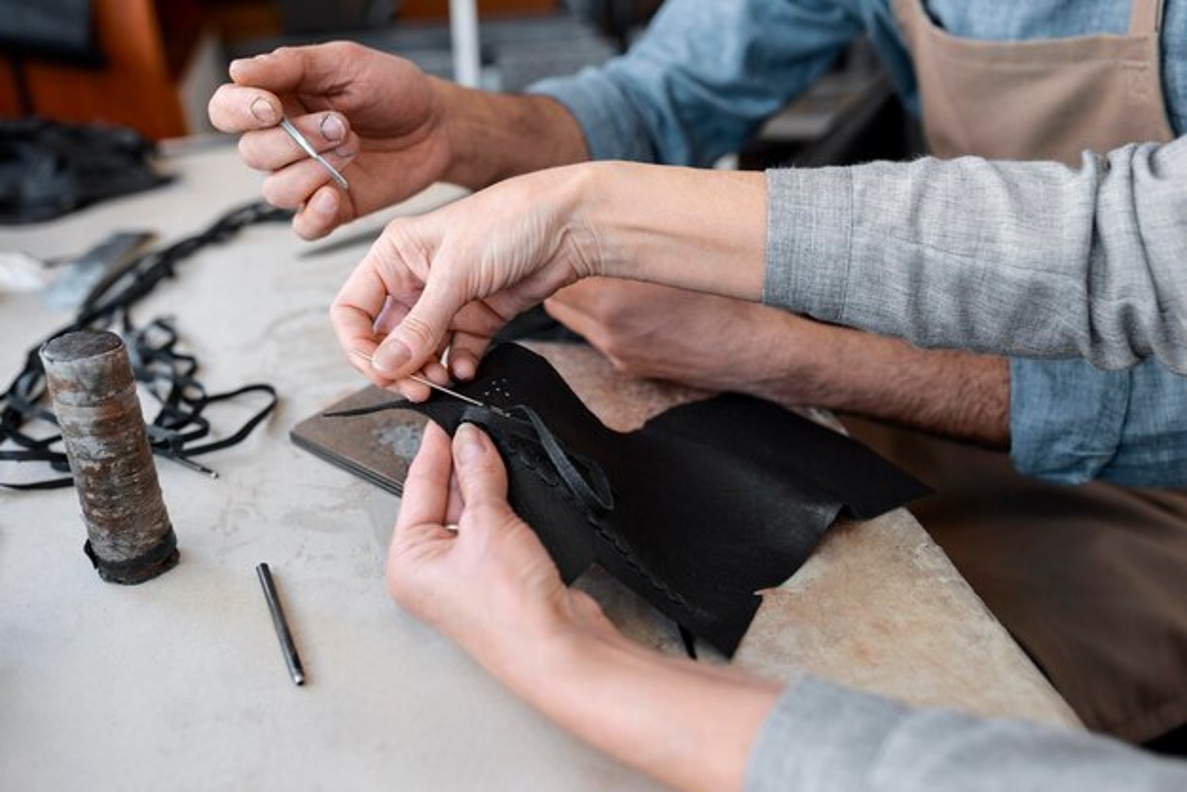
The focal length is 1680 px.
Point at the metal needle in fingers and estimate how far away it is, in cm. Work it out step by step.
Pixel: (435, 385)
Opposite edges: (351, 351), (505, 414)
Size in pixels = √((505 - 351)² + (414 - 351)²) = 166 px
Actual size ≈ 8.7 cm
Depth = focal length · actual size / size in pixels = 1680 · 8.7 / 166 = 88.0 cm
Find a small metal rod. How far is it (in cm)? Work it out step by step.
Pixel: (281, 626)
Opposite edges: (260, 565), (300, 684)
Size in pixels = √((300 - 260)² + (684 - 565)²) = 126 px
Actual size ≈ 5.9 cm
Depth = focal length · actual size / size in pixels = 1680 · 5.9 / 126 = 78.7 cm
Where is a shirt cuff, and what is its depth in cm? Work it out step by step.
Pixel: (808, 241)
Opposite edges: (808, 169), (808, 315)
Size in pixels = 315 - 169 = 146 px
Actual size ≈ 7.5 cm
Depth = focal length · actual size / size in pixels = 1680 · 7.5 / 146 = 86.3 cm
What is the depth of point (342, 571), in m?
0.845
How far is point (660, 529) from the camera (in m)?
0.840
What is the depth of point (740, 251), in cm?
86.8
